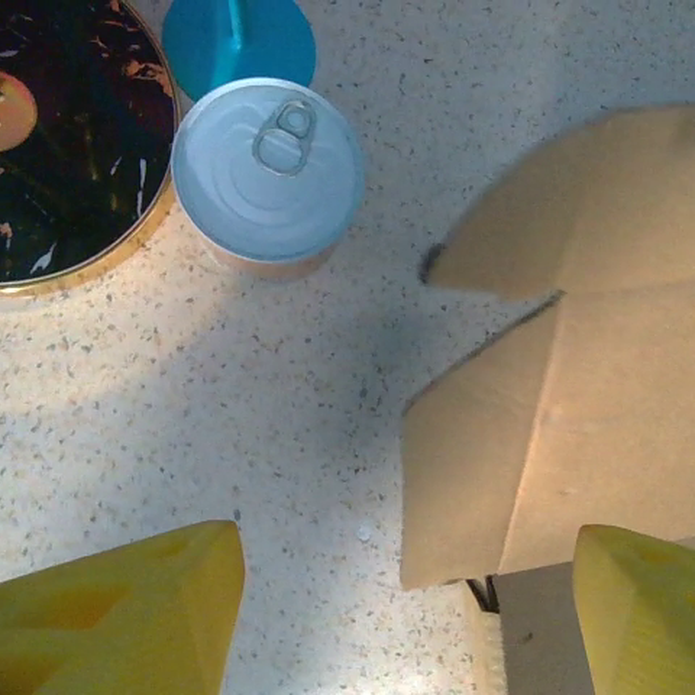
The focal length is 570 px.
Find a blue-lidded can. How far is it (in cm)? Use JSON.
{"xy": [265, 155], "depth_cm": 22.5}
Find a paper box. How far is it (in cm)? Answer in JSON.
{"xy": [675, 398], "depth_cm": 19.1}
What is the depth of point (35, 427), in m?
0.254
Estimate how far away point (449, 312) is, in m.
0.304
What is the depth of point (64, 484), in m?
0.256
